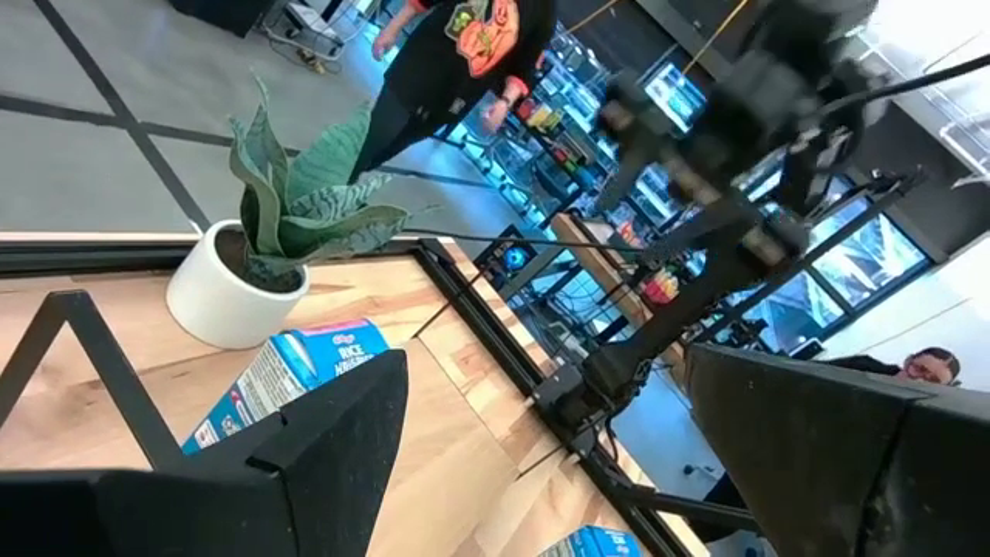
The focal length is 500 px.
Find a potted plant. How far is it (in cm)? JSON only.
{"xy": [238, 285], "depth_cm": 41.3}
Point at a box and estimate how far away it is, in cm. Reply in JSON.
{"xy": [303, 358], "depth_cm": 26.4}
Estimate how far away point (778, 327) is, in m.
4.003
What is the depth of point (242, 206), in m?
0.398
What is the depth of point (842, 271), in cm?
394.7
